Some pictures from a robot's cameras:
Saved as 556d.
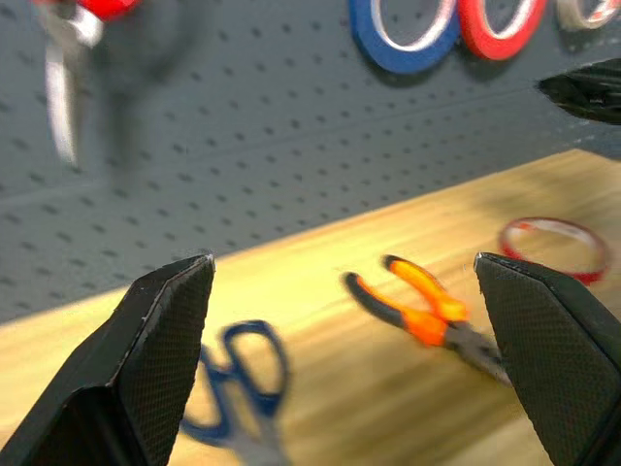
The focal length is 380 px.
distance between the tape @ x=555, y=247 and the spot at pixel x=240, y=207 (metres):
0.289
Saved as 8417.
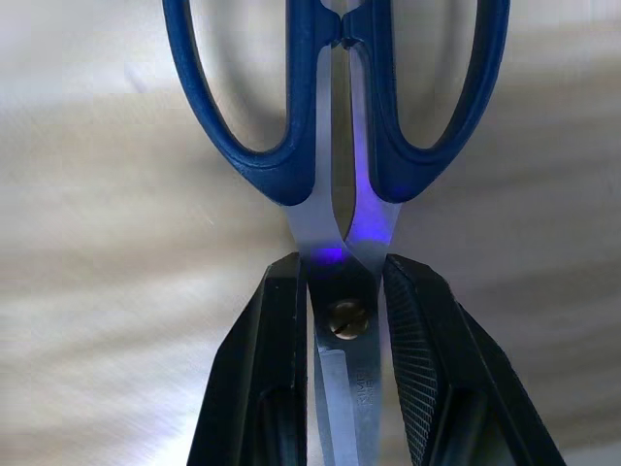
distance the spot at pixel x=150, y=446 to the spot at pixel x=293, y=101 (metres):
0.117
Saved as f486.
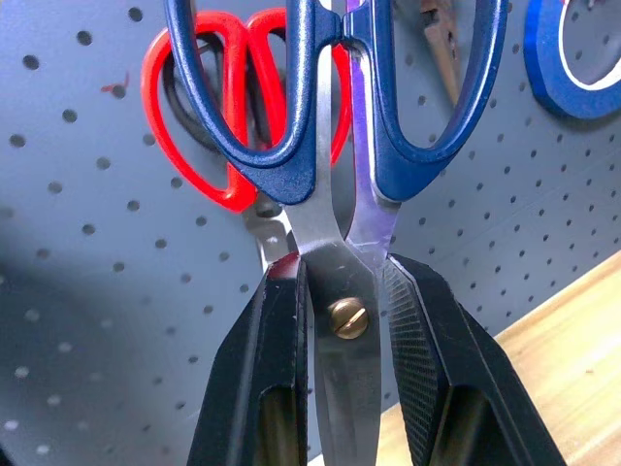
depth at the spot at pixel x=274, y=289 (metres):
0.079
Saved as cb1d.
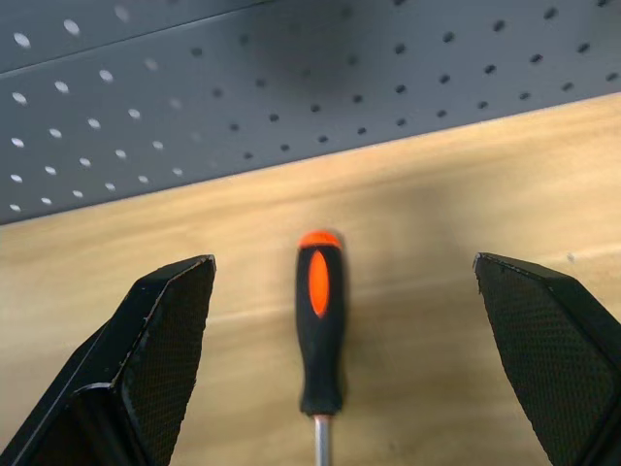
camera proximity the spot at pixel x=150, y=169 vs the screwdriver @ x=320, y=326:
screwdriver @ x=320, y=326
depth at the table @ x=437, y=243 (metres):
0.213
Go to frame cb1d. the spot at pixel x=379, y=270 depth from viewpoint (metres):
0.212
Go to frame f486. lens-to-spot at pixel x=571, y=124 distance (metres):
0.265
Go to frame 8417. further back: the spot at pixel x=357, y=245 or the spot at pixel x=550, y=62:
spot at pixel x=550, y=62
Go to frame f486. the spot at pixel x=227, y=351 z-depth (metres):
0.069
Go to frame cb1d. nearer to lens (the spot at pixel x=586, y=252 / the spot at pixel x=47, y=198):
spot at pixel x=586, y=252
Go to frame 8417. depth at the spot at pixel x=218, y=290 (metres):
0.122
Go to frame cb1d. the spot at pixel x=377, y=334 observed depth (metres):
0.195
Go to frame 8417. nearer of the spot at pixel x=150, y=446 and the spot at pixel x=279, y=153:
spot at pixel x=279, y=153
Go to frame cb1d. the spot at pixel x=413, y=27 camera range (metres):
0.191
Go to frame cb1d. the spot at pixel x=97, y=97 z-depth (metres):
0.214
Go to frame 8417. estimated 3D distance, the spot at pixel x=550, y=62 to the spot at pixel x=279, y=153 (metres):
0.105
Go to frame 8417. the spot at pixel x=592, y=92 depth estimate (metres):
0.125
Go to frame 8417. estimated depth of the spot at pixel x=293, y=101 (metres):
0.079
